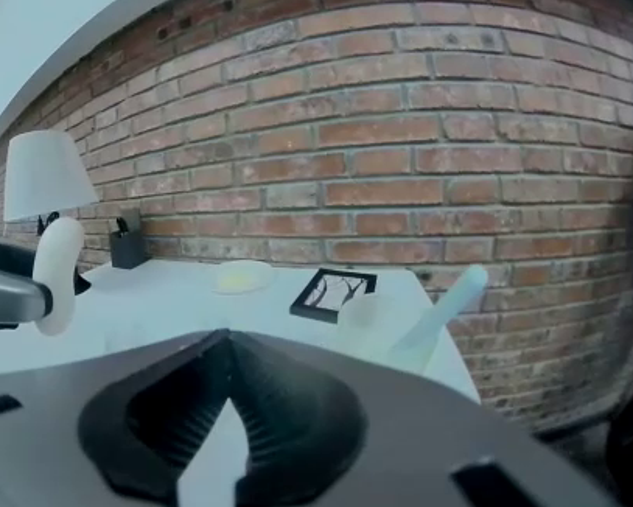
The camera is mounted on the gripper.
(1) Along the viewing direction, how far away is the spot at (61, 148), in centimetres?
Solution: about 24.6 cm
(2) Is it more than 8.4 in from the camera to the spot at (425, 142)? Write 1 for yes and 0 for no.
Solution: 1
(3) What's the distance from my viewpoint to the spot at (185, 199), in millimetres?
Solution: about 497 mm
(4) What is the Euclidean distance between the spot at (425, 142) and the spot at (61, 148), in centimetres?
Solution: about 70.8 cm
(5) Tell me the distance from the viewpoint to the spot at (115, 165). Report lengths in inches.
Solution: about 19.0 in
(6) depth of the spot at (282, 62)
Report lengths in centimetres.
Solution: about 38.2 cm
